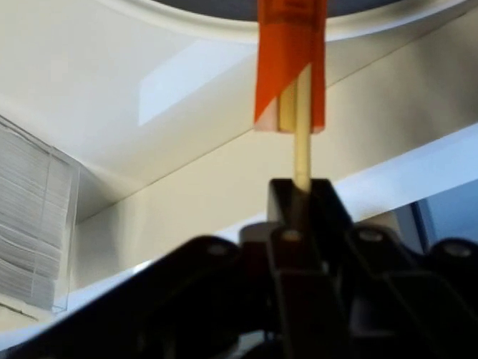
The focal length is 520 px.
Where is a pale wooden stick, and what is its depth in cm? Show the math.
Location: (303, 94)
Endpoints: (302, 190), (303, 69)
Apparent size = sqrt((303 - 302)^2 + (190 - 69)^2) = 121 px
Real size ≈ 3.6 cm
Depth = focal length * real size / apparent size = 520 * 3.6 / 121 = 15.5 cm
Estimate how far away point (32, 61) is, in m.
0.475
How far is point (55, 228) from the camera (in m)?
0.571
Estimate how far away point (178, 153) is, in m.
0.617
